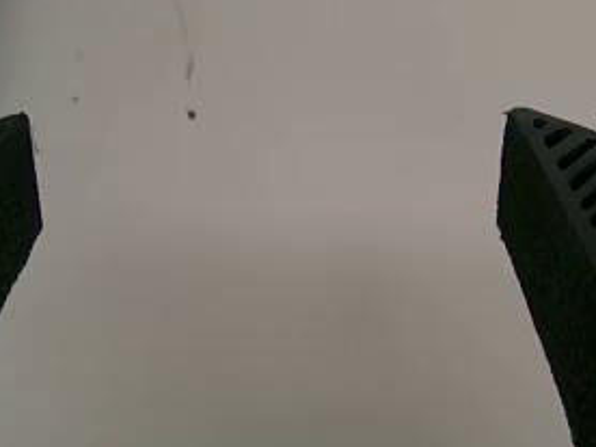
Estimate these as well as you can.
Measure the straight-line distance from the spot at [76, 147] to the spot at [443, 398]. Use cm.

~20.8 cm

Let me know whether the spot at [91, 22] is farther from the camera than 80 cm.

No

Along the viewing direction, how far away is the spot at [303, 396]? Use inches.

~13.6 in

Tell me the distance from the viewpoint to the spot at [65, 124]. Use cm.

~42.2 cm

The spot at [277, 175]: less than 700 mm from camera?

Yes

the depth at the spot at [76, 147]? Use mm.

~412 mm

